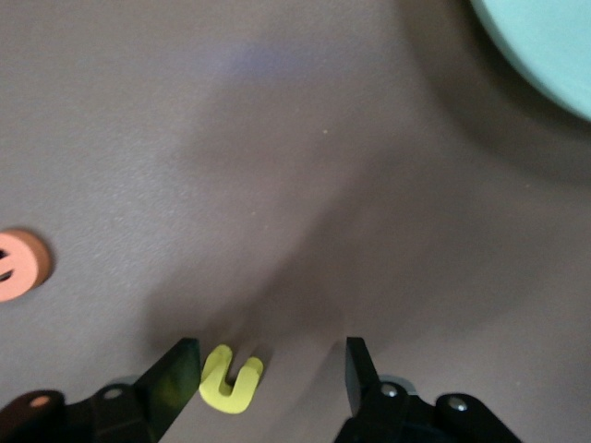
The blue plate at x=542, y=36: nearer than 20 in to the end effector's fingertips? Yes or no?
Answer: Yes.
